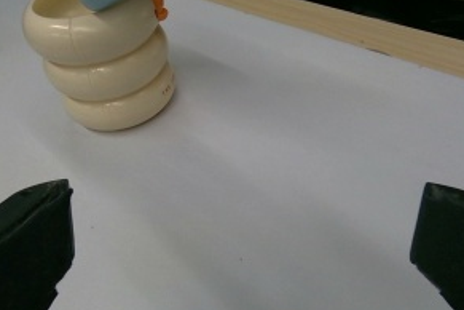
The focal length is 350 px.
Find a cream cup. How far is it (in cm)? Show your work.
Location: (78, 37)
Opposite edges: (23, 24), (156, 22)
Apparent size = √((156 − 23)² + (24 − 22)²) = 133 px
Real size ≈ 9.4 cm
Depth = focal length × real size / apparent size = 350 × 9.4 / 133 = 24.7 cm
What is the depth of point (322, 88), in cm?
30.2
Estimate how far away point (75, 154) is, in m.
0.29
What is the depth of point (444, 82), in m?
0.29
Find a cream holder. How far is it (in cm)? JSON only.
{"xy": [102, 48], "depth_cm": 23.8}
